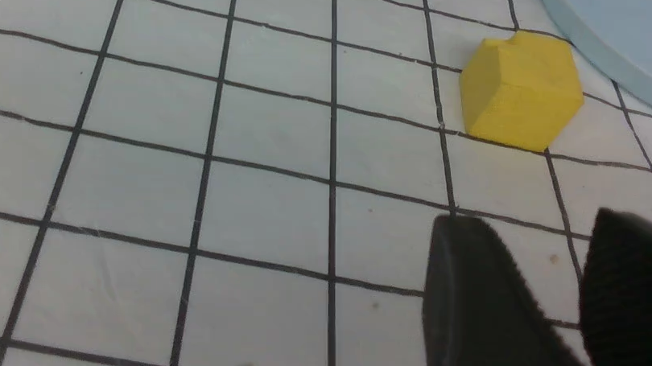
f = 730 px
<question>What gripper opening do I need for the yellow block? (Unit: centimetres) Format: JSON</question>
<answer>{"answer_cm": 5.4}</answer>
